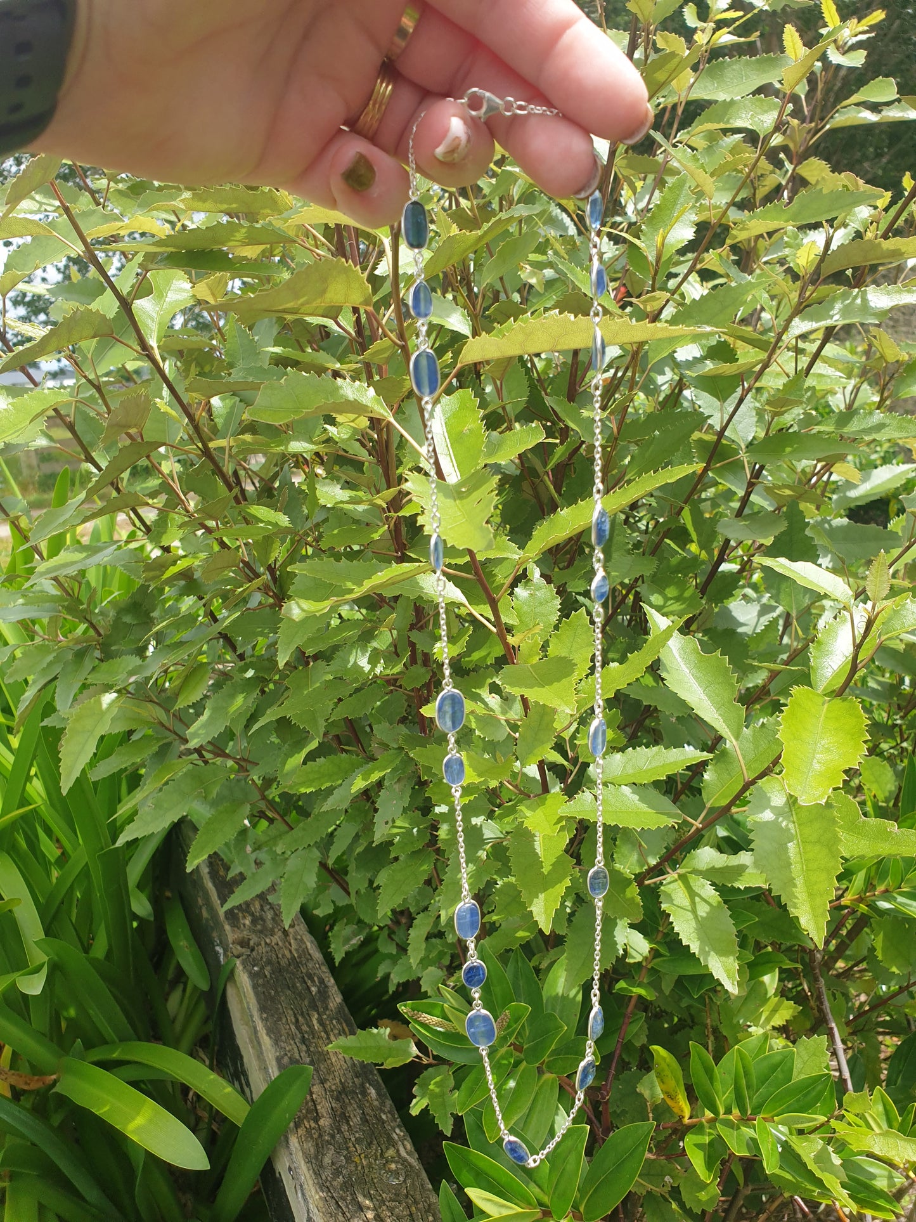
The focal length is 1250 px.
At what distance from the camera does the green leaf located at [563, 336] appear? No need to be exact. Roughly 40 cm.
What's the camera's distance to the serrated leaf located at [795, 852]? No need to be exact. Roughly 40 cm.
